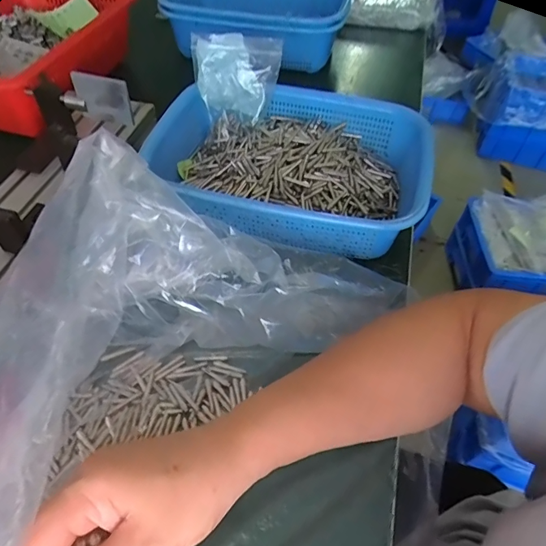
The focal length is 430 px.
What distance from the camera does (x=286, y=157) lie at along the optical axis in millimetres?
471

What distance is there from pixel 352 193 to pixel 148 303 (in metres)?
0.254

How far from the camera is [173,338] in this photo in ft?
1.024

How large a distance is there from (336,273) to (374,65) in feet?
1.761

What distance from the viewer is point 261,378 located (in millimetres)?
353

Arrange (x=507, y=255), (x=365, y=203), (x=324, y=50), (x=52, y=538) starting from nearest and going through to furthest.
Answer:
(x=52, y=538), (x=365, y=203), (x=324, y=50), (x=507, y=255)

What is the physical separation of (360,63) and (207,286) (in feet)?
2.161

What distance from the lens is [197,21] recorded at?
2.073 feet

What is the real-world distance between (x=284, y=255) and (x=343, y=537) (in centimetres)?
21.4

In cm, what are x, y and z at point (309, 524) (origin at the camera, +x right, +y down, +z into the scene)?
(2.5, 17.2, 29.4)

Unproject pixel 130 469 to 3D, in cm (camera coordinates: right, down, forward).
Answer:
(-7.2, 10.0, 21.9)

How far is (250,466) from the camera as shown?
0.788ft

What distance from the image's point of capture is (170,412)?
0.337 meters

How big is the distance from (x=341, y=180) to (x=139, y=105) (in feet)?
0.998

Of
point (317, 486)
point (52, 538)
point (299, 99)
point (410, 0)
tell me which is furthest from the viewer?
point (410, 0)

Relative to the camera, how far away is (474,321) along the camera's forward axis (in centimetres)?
31.7

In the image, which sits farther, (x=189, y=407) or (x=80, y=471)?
(x=189, y=407)

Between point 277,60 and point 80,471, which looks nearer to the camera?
point 80,471

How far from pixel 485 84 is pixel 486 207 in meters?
0.872

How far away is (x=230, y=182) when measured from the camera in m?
0.471

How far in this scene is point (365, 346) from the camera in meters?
0.292

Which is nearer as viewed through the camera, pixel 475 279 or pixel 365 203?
pixel 365 203

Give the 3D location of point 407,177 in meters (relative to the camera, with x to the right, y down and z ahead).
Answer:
(0.147, -0.105, 0.473)
